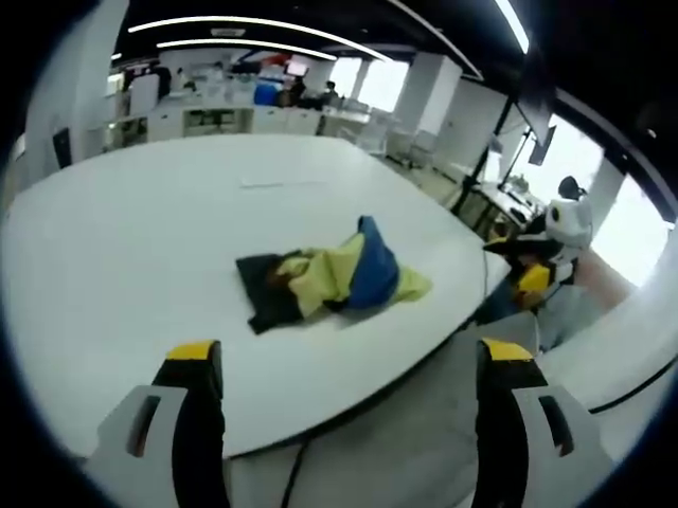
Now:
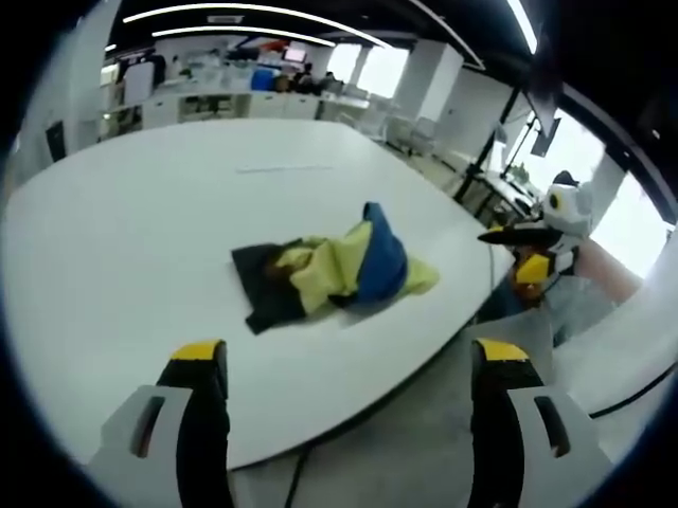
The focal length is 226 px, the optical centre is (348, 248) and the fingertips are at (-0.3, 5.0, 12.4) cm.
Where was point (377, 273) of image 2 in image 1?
[369, 281]
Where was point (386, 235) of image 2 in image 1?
[378, 246]
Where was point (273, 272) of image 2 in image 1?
[274, 280]
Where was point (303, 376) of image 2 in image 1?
[299, 372]
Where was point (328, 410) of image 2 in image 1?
[323, 403]
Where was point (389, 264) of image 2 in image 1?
[381, 272]
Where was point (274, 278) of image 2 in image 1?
[275, 285]
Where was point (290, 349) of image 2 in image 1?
[288, 349]
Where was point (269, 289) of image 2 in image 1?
[270, 294]
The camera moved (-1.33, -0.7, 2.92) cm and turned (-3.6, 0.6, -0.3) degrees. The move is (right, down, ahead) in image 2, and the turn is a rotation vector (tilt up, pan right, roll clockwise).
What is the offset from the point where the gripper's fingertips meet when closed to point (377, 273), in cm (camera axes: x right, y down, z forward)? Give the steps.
Match in image 1: (369, 281)
Lens distortion: small
Without the rotation = (369, 281) rotated by (3.6, -0.6, 0.3) degrees = (366, 267)
Shift in x = 366 − 377 = -11 px
Pixels from centre = 366 − 348 = 18 px
Depth = (focal length × move right − pixels from centre × move ahead) / shift = (226 × (-1.33) − 18 × 2.92) / (-11) = (-300.58 − 52.56) / (-11) = -353.14 / (-11) = 32.1 cm
Right of the camera = (x − centre x) × depth / focal length = (377 − 348) × 32.1 / 226 = 4.1 cm
Down from the camera = (y − centre y) × depth / focal length = (273 − 248) × 32.1 / 226 = 3.6 cm
From the fingertips = (right, down, depth) − fingertips = (4.1, 3.6, 32.1) − (-0.3, 5.0, 12.4) = (4.4, -1.4, 19.7) cm
If I closed now, would that point be between the fingertips? no
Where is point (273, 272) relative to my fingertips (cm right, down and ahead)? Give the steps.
Match in image 1: (274, 280)
Lens distortion: small
Without the rotation = (274, 280) rotated by (3.6, -0.6, 0.3) degrees = (272, 265)
Shift in y = 265 − 272 = -7 px, too small to triangulate
Depth ≈ 30.1 cm
Right of the camera ≈ -10.4 cm
Down from the camera ≈ 3.4 cm
From the fingertips = (right, down, depth) − fingertips = (-10.4, 3.4, 30.1) − (-0.3, 5.0, 12.4) = (-10.1, -1.6, 17.7) cm
If I closed now, would that point be between the fingertips? no
